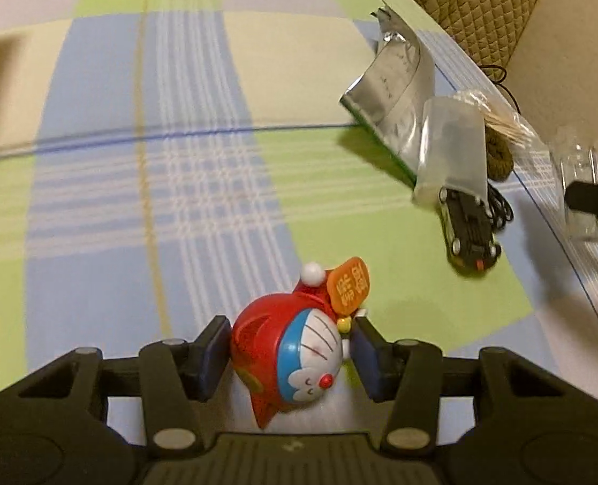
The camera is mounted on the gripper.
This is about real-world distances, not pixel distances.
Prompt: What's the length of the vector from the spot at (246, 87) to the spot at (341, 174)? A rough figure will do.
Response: Looks like 10 cm.

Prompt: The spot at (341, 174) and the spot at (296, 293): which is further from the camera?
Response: Probably the spot at (341, 174).

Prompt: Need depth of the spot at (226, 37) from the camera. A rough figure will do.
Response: It's about 31 cm away.

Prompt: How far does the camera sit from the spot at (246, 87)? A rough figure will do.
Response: 28 cm.

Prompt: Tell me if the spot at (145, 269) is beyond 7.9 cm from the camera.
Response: Yes.

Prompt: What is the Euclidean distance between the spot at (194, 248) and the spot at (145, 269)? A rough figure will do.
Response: About 3 cm.

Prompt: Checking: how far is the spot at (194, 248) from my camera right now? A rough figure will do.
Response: The spot at (194, 248) sits about 20 cm away.

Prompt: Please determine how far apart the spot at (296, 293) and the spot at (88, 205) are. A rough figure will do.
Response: About 13 cm apart.

